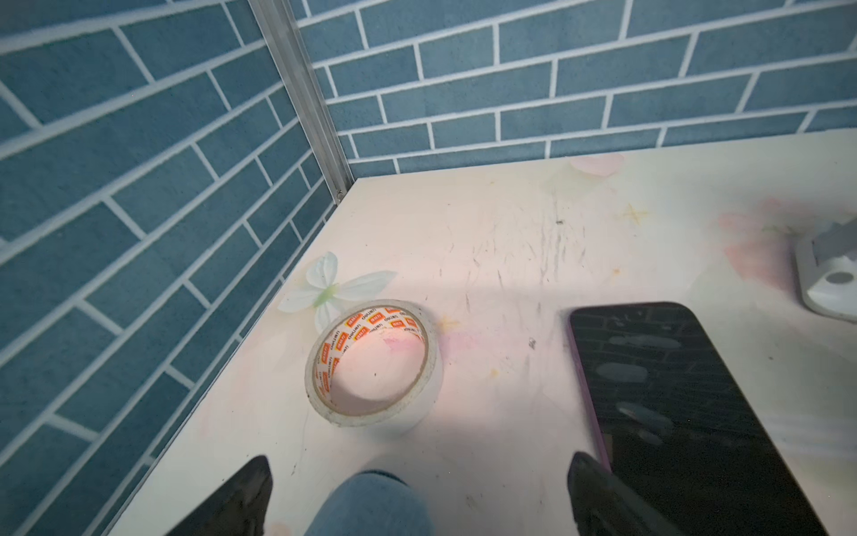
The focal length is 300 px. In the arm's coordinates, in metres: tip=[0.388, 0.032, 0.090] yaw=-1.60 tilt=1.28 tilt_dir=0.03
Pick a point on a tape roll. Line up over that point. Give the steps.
Tape roll: at (376, 315)
Where the gripper would land: (446, 528)
Gap right in the picture ≈ -0.043 m
Gap up in the picture ≈ 0.129 m
Picture right, in the arm's axes = (cos(yaw), sin(yaw)) = (cos(-1.60), sin(-1.60)) = (-0.029, -1.000)
Picture up, in the arm's axes = (-sin(yaw), cos(yaw)) = (1.000, -0.029)
Move = gap right * picture right + gap up * picture up = -0.043 * (-0.029, -1.000) + 0.129 * (1.000, -0.029) = (0.130, 0.039) m
Target = tip + move = (0.388, 0.032) + (0.130, 0.039) = (0.518, 0.071) m
Length of the move = sqrt(0.130^2 + 0.039^2) = 0.136 m
Already lined up (within 0.02 m)? 0.136 >= 0.02, so no
